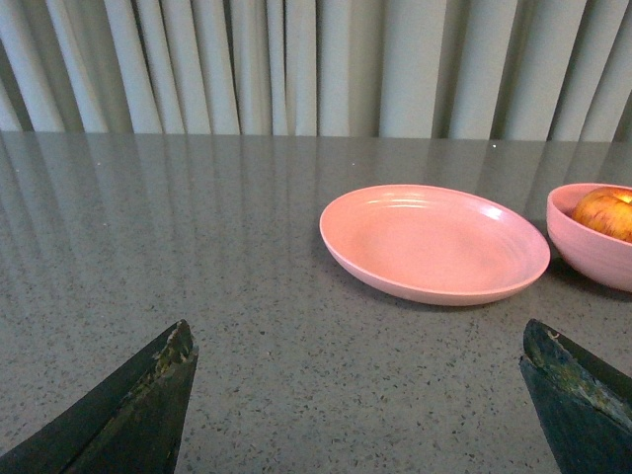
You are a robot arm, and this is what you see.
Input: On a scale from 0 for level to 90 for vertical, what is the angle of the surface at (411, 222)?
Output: 3°.
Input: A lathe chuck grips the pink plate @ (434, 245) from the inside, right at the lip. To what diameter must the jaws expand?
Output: 18.9 cm.
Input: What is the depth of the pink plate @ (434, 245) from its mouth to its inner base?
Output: 2.3 cm.
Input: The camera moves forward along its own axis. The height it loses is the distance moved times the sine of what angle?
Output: 28°.
